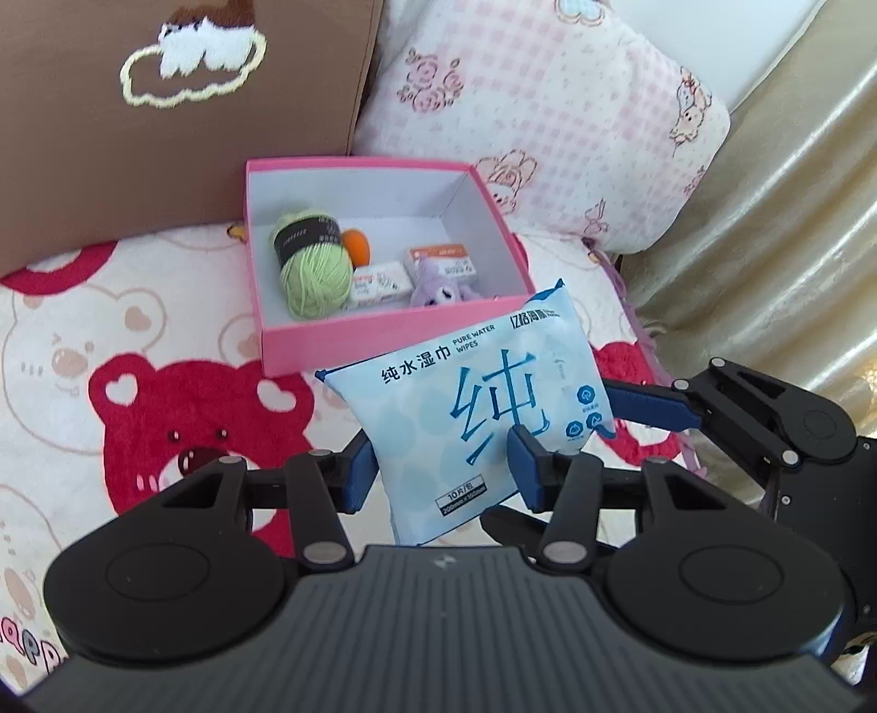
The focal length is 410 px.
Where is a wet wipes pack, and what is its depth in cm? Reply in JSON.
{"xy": [437, 407], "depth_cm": 14.6}
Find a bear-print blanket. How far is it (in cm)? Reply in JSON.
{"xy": [132, 369], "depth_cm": 33.1}
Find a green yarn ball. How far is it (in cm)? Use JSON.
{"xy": [318, 276], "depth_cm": 39.2}
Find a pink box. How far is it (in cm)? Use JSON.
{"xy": [403, 204], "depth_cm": 53.3}
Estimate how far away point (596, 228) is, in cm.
67.0
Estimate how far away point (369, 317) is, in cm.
34.6
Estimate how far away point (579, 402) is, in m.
0.16
